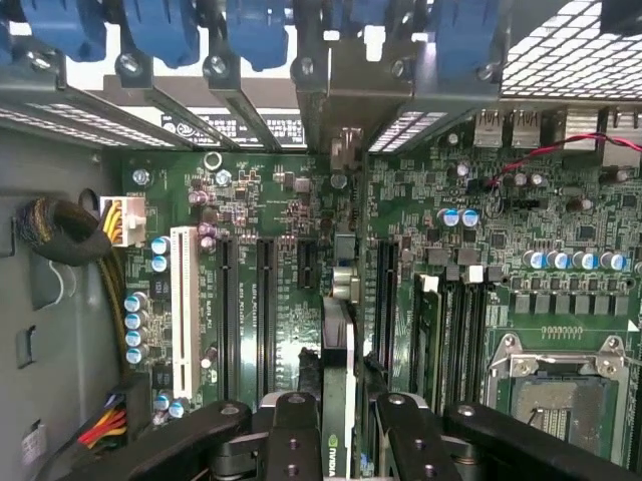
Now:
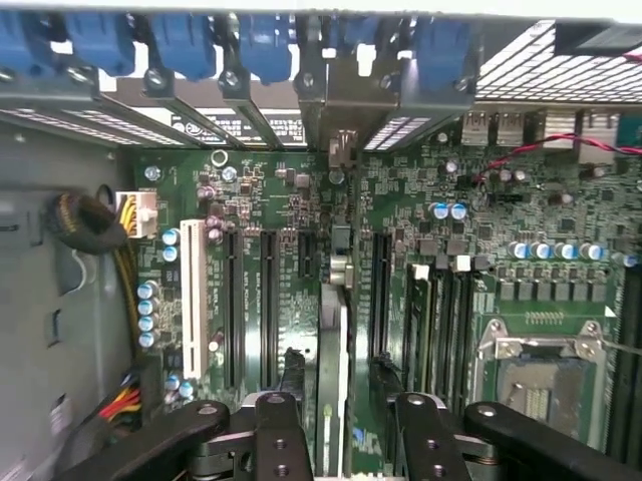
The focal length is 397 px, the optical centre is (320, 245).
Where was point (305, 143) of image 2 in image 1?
[305, 145]
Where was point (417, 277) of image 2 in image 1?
[426, 288]
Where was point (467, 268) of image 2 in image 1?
[480, 279]
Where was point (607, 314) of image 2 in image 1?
[630, 328]
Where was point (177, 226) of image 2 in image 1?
[166, 234]
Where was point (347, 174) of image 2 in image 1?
[351, 177]
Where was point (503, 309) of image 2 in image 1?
[517, 323]
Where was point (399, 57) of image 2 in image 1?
[414, 40]
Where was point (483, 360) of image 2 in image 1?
[496, 378]
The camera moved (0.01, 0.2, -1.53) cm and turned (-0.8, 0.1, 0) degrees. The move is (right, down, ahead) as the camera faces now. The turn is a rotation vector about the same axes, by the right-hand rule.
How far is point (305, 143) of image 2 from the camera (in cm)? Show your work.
In image 1: (305, 145)
Lens distortion: small
Without the rotation = (305, 145) rotated by (0.8, -0.1, 0) degrees = (304, 139)
Shift in y = 139 - 143 = -4 px, too small to triangulate
Estimated depth ≈ 19.4 cm
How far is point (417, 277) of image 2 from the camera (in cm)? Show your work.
In image 1: (426, 288)
Lens distortion: small
Without the rotation = (426, 288) rotated by (0.8, -0.1, 0) degrees = (425, 282)
Shift in x = 425 - 417 = 8 px, too small to triangulate
Estimated depth ≈ 20.3 cm
